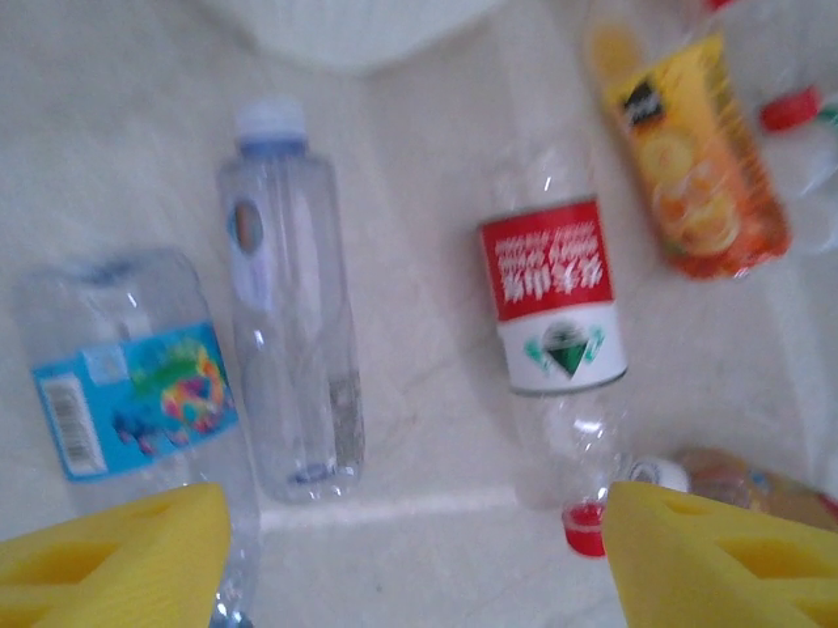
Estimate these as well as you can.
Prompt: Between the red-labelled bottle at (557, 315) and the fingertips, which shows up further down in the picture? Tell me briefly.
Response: In the picture, the fingertips appear further down.

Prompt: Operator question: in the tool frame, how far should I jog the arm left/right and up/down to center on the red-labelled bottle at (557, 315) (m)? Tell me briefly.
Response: Go 0.069 metres to the right and 0.035 metres down.

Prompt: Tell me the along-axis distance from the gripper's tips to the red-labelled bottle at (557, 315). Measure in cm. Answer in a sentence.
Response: The fingertips would come level with the red-labelled bottle at (557, 315) after a forward move of 15.2 centimetres.

